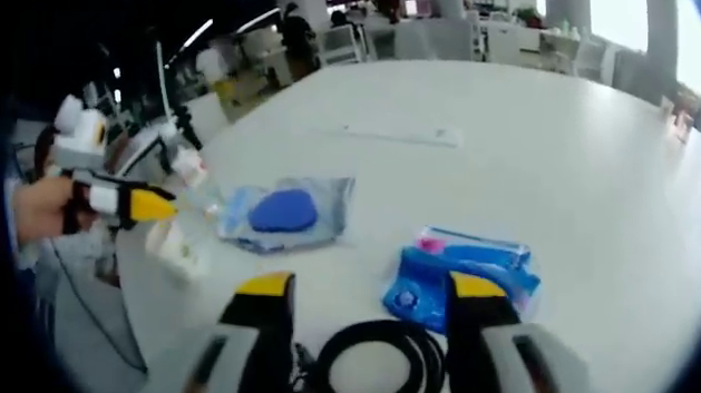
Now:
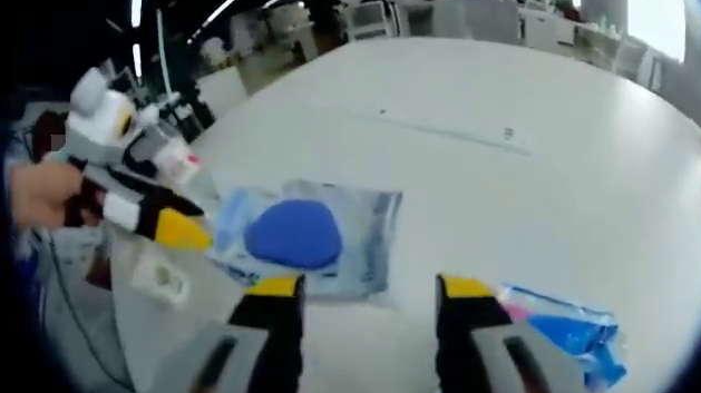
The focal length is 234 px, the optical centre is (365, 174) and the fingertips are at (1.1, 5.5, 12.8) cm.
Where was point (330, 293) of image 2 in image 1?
[308, 242]
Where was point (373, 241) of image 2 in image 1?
[338, 207]
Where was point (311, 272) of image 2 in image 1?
[296, 233]
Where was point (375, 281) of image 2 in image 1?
[340, 230]
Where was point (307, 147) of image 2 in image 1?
[289, 157]
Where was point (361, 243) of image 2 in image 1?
[330, 210]
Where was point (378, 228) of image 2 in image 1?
[341, 200]
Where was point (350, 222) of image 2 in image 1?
[323, 199]
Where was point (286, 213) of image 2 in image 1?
[277, 199]
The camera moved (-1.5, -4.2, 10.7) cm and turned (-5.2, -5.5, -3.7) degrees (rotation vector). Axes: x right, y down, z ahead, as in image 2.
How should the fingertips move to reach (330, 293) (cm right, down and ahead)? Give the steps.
In image 1: (308, 242)
Lens distortion: too large to triangulate
Estimated depth ≈ 16.4 cm
Right of the camera ≈ -2.8 cm
Down from the camera ≈ 9.3 cm
From the fingertips = (right, down, depth) − fingertips = (-2.8, 9.3, 16.4) − (1.1, 5.5, 12.8) = (-3.9, 3.8, 3.6) cm
Between the fingers? no
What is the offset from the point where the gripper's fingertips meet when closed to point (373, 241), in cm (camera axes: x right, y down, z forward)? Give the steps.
In image 1: (338, 207)
Lens distortion: small
With the camera's turn undone = (338, 207) rotated by (5.2, 5.5, 3.7) degrees = (359, 184)
Shift in y = 184 − 241 = -57 px
Pixels from centre = 184 − 174 = 10 px
Depth = (focal length × move down − pixels from centre × move ahead) ÷ shift = (234 × (-4.2) − 10 × 10.7) ÷ (-57) = (-982.8 − 107) ÷ (-57) = -1089.8 ÷ (-57) = 19.1 cm
Right of the camera = (x − centre x) × depth ÷ focal length = (373 − 365) × 19.1 ÷ 234 = 0.7 cm
Down from the camera = (y − centre y) × depth ÷ focal length = (241 − 174) × 19.1 ÷ 234 = 5.5 cm
From the fingertips = (right, down, depth) − fingertips = (0.7, 5.5, 19.1) − (1.1, 5.5, 12.8) = (-0.4, 0.0, 6.3) cm
Between the fingers? no
